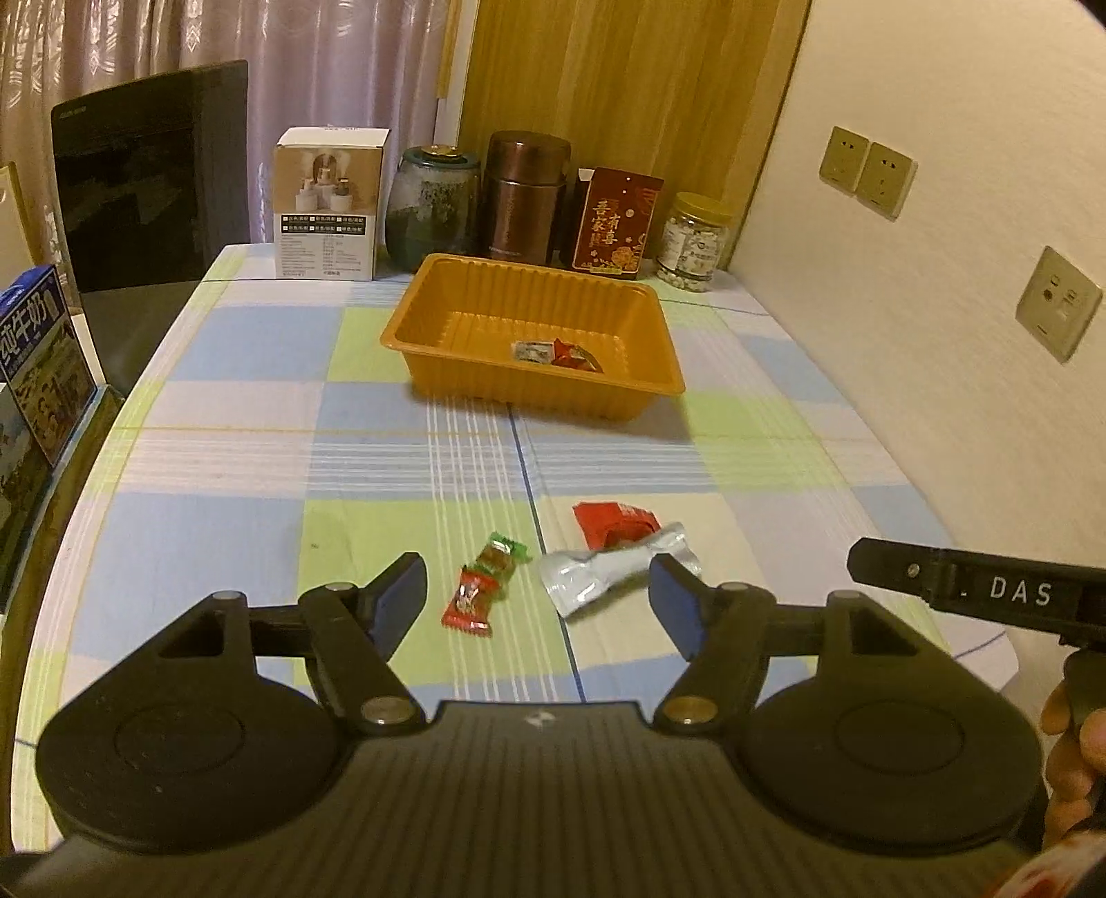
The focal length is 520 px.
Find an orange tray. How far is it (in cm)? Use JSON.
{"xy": [484, 325], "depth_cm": 59.4}
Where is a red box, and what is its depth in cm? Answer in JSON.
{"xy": [616, 222], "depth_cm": 68.5}
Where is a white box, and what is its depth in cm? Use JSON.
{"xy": [329, 204], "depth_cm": 54.5}
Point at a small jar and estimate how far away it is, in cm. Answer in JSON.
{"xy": [695, 242], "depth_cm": 72.5}
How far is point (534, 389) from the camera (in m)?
0.47
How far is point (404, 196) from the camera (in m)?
0.60
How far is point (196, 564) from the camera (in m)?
0.30
